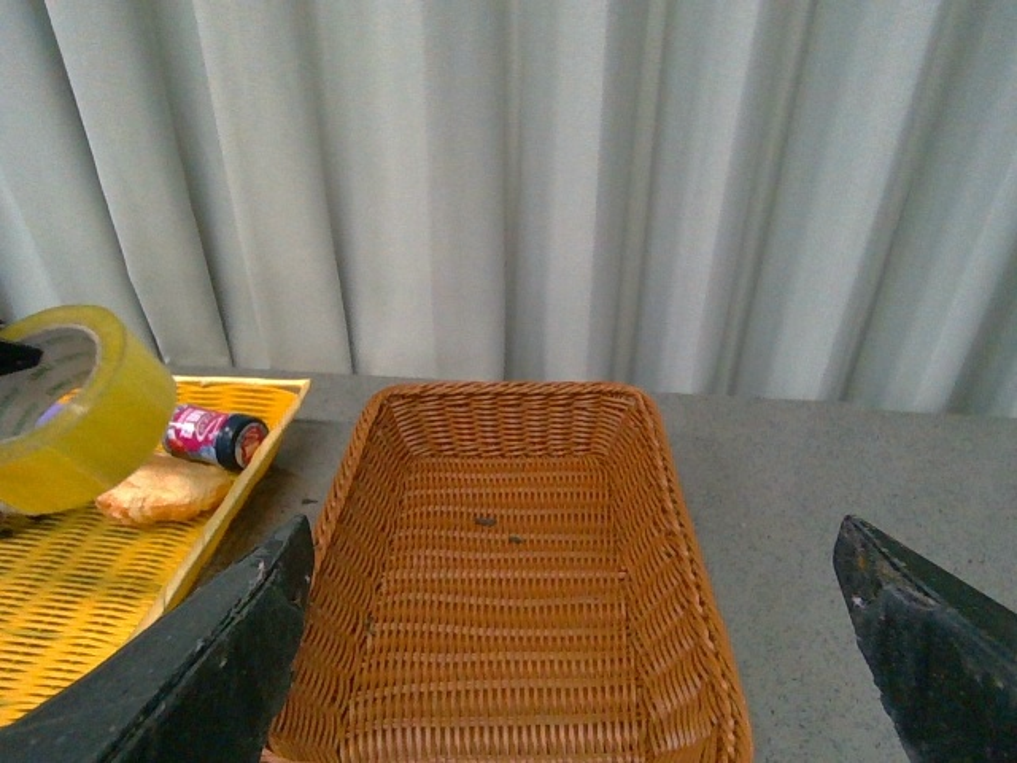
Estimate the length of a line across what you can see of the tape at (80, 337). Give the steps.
Physical size ≈ 10.4 cm
Edges: (88, 305), (88, 503)
Apparent size = 503 - 305 = 198 px
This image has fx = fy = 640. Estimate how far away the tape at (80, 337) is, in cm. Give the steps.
Depth = focal length · physical size / apparent size = 640 · 10.4 / 198 = 33.6 cm
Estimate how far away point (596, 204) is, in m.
0.596
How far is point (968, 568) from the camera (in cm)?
46.5
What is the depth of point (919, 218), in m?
0.607
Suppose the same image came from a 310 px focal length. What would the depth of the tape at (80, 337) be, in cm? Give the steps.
Depth = focal length · physical size / apparent size = 310 · 10.4 / 198 = 16.3 cm
